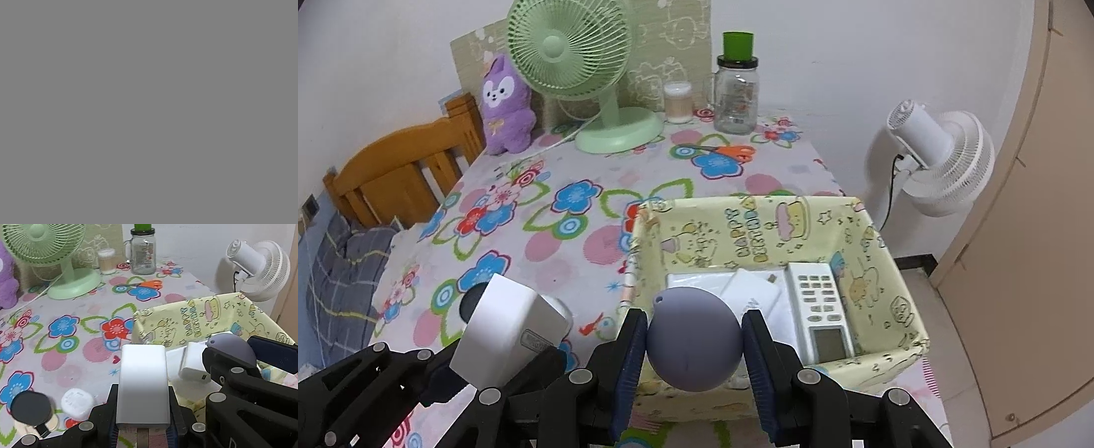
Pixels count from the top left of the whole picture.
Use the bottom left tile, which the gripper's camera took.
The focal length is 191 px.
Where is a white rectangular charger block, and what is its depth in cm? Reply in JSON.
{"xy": [141, 388], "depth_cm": 9.2}
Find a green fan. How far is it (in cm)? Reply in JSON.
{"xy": [45, 225], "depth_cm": 31.0}
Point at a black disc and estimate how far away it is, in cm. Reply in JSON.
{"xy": [30, 406], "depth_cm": 23.2}
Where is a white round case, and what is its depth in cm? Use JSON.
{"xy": [77, 399], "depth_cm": 24.9}
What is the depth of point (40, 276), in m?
0.57
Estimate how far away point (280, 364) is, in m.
0.11
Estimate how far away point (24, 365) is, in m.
0.32
